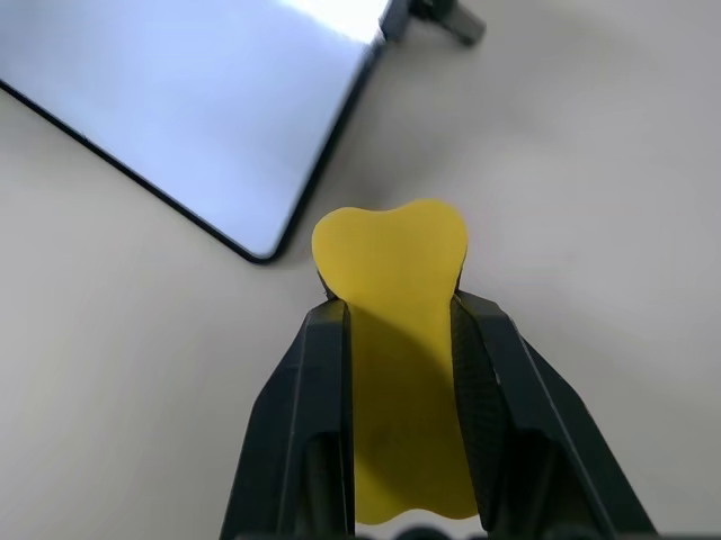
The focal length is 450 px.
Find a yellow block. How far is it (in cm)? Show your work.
Location: (391, 263)
Edges: (387, 211), (407, 509)
Apparent size = sqrt((407 - 387)^2 + (509 - 211)^2) = 299 px
True size ≈ 6.2 cm
Depth = focal length * true size / apparent size = 450 * 6.2 / 299 = 9.3 cm
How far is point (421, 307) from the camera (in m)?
0.093
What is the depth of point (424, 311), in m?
0.093
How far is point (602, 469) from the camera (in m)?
0.058
